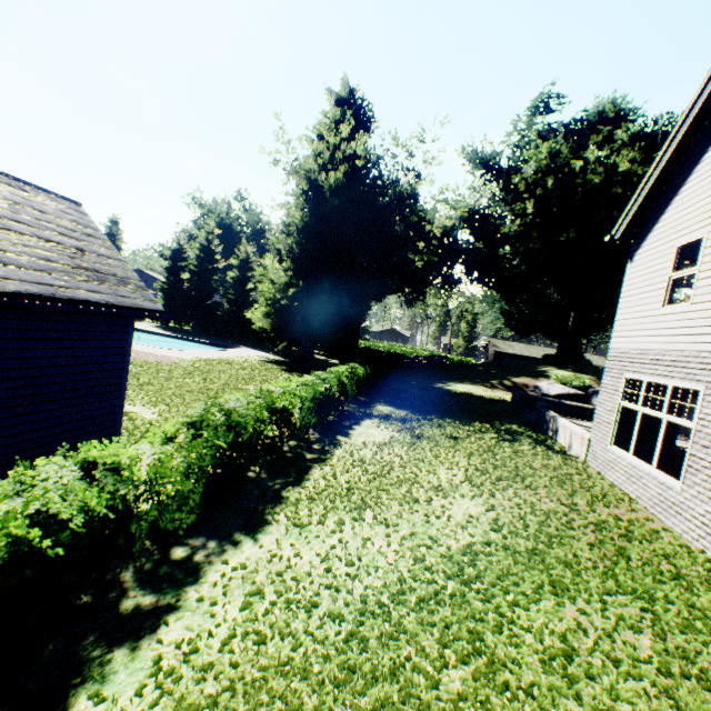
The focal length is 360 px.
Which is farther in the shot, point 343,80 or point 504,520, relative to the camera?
point 343,80

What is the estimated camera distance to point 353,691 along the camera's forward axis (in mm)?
3250

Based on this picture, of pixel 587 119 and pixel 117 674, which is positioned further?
pixel 587 119

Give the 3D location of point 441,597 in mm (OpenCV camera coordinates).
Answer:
(1086, 3048, 4484)

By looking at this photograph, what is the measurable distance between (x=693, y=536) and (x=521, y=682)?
17.5ft

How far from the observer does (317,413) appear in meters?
12.9

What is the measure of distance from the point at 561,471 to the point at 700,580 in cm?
433

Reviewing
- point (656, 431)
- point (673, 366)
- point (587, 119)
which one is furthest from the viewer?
point (587, 119)

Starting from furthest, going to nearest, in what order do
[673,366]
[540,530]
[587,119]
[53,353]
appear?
[587,119] → [673,366] → [53,353] → [540,530]

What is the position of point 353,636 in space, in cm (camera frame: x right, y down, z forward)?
(-2, 309, 391)

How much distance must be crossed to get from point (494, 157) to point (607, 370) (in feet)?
141

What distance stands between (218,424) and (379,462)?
14.8 ft

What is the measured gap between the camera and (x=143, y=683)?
3.24 metres

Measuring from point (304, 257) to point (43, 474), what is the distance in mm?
28088

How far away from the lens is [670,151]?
28.2 ft

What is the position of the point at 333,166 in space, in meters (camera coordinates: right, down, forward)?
(-1.96, -17.12, 32.12)

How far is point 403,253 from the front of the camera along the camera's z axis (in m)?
53.6

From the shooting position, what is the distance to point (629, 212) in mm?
10047

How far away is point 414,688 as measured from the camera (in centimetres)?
331

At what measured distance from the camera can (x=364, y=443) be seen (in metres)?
11.3

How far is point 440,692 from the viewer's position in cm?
325

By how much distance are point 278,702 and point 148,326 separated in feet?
156
